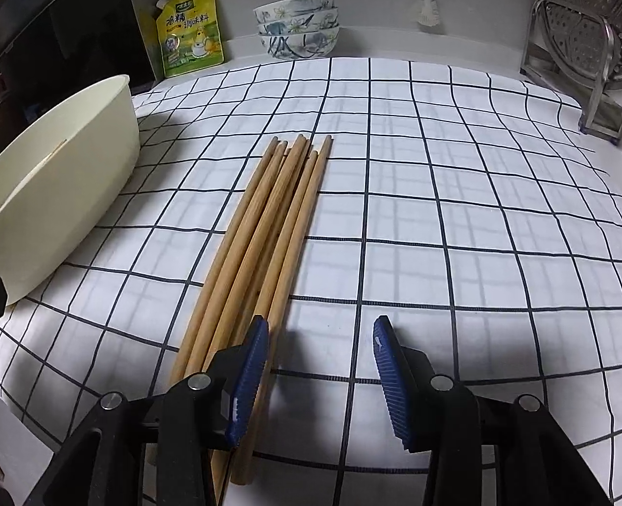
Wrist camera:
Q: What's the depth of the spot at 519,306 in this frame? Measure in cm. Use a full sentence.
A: The spot at 519,306 appears at a camera distance of 13.0 cm.
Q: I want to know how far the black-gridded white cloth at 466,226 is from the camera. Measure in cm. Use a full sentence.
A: The distance from the camera to the black-gridded white cloth at 466,226 is 16.7 cm.
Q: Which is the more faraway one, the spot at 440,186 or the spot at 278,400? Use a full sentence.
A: Comparing how far the spot at 440,186 and the spot at 278,400 are from the camera, the farther is the spot at 440,186.
